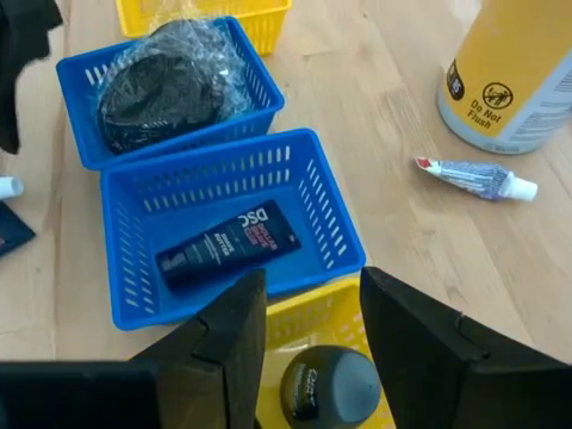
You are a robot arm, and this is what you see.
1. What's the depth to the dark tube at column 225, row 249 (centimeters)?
Approximately 27.2cm.
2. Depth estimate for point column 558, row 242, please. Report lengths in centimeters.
About 31.7cm from the camera.
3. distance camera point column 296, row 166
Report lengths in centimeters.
I'd say 30.3cm.
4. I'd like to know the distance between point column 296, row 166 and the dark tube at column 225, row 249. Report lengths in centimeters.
It's about 8.6cm.
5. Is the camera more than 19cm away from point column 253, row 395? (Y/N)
N
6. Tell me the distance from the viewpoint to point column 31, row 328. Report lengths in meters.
Approximately 0.260m.
